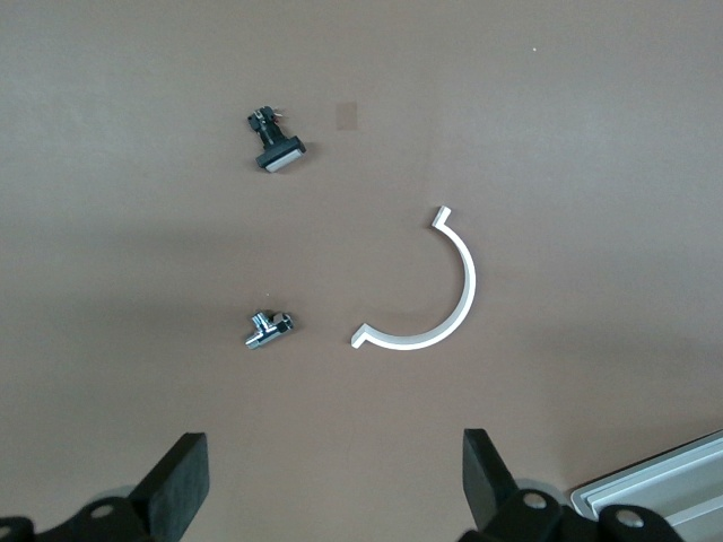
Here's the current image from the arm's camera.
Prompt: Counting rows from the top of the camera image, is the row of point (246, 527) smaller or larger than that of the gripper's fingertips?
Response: The row number is larger for point (246, 527).

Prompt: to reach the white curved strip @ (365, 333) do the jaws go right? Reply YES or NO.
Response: YES

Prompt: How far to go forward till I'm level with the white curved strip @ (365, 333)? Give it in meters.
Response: Around 0.347 meters forward.

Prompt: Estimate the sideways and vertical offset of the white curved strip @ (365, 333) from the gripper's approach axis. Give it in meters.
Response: Shift 0.010 meters right and 0.036 meters down.

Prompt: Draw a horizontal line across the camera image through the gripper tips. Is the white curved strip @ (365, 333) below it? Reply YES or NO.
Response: NO.

